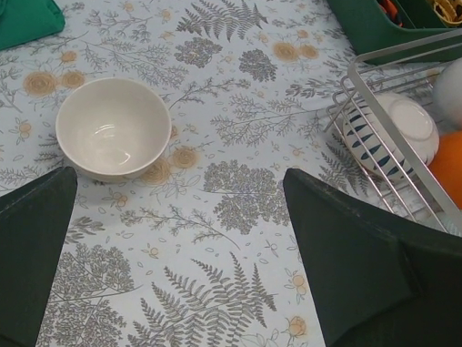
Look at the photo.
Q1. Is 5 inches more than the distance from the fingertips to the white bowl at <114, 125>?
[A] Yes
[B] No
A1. B

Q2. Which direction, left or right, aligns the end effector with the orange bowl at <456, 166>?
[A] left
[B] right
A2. B

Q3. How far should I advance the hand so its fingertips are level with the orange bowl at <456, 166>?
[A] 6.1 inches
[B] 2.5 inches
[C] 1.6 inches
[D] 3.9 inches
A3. A

